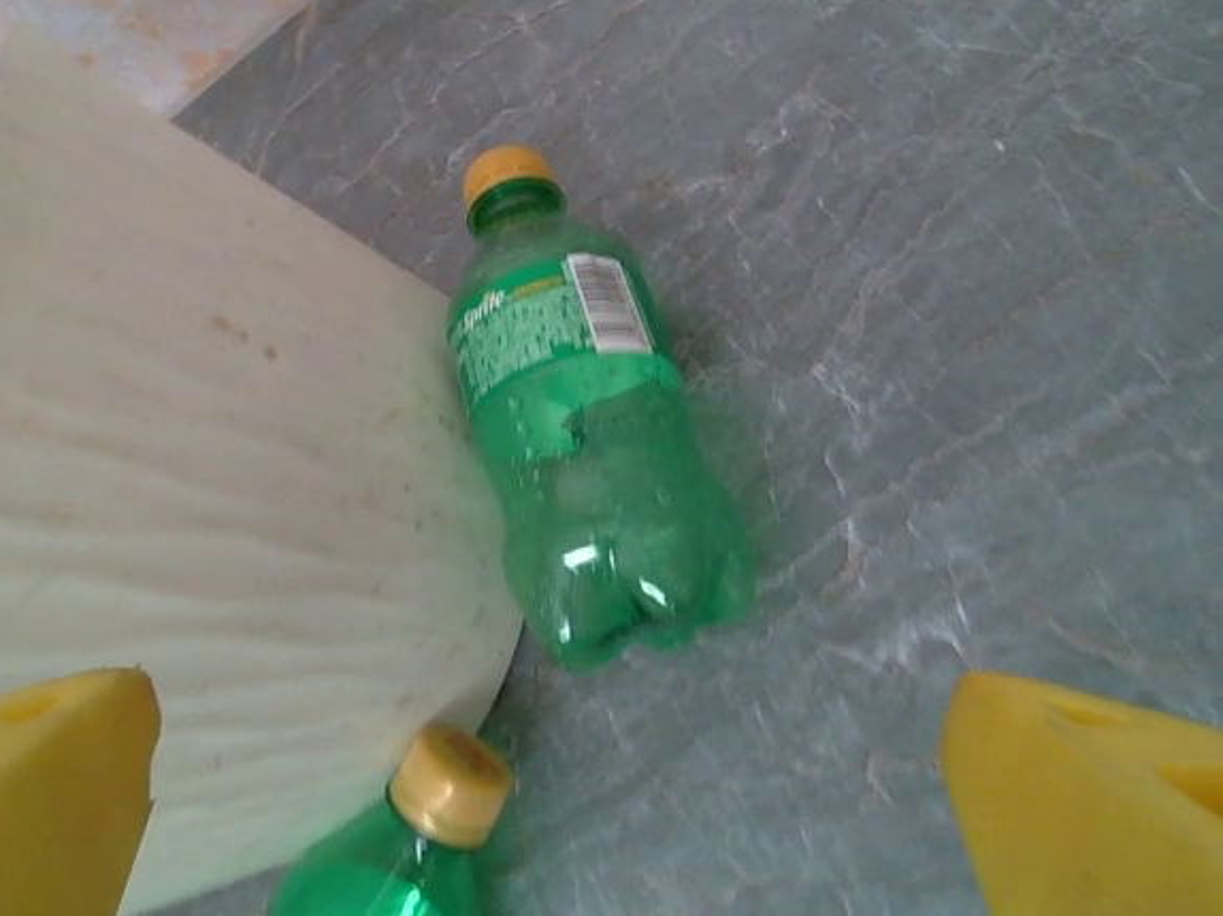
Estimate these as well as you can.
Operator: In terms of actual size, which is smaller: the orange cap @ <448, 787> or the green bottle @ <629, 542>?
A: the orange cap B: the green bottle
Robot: A: the orange cap
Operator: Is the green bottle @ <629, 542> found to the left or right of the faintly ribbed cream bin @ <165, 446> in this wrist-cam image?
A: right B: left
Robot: A: right
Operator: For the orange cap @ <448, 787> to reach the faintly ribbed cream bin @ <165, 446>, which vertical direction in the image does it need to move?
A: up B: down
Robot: A: up
